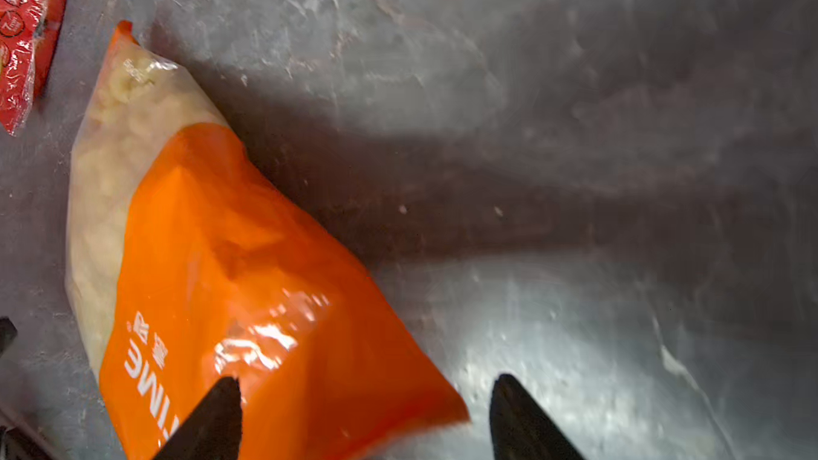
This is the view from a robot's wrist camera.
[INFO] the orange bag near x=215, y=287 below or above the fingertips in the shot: above
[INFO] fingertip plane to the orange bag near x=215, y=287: 4 centimetres
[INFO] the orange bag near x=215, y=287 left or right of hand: left
